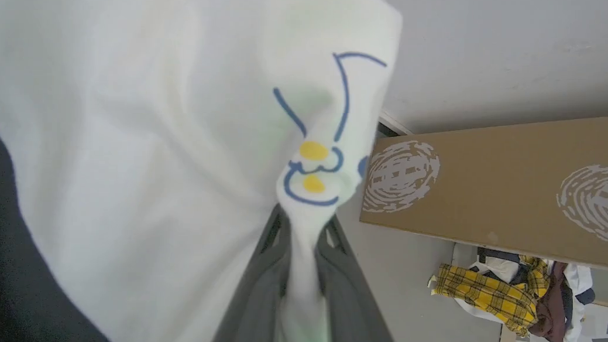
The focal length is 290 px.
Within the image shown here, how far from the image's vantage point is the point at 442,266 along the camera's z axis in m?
0.992

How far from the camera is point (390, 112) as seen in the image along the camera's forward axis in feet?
2.409

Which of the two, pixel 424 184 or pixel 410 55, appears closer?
pixel 410 55

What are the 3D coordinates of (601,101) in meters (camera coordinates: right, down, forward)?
(0.532, -0.125, 0.495)

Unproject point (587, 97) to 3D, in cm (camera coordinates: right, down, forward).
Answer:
(50.5, -13.1, 49.4)

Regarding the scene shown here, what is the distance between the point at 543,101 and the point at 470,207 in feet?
0.794

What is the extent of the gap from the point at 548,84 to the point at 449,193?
264 millimetres

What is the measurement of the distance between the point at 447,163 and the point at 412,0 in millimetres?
376

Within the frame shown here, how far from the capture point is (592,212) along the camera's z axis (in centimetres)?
44.3

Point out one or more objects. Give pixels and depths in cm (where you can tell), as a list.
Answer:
- brown cardboard box [515, 180]: 53.6 cm
- garment [123, 139]

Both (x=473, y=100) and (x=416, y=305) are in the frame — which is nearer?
(x=473, y=100)

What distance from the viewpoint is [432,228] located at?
2.060 feet

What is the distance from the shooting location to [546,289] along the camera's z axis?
31.69 inches

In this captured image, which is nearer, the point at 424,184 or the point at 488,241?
the point at 488,241

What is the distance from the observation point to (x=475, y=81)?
1.733 ft

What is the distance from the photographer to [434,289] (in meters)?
0.966

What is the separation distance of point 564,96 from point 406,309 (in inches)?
27.85

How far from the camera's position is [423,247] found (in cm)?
95.6
